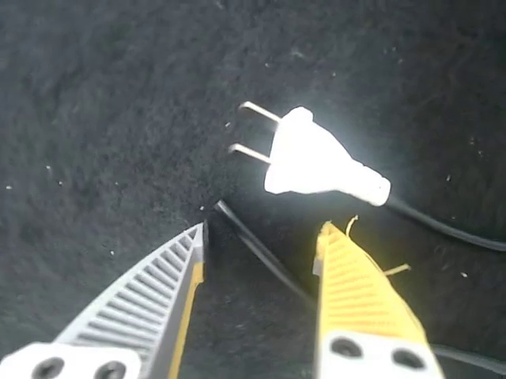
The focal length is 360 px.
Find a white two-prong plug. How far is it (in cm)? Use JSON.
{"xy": [316, 163], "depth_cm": 11.0}
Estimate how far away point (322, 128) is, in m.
0.11
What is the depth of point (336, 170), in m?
0.11
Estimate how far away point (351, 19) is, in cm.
10.0
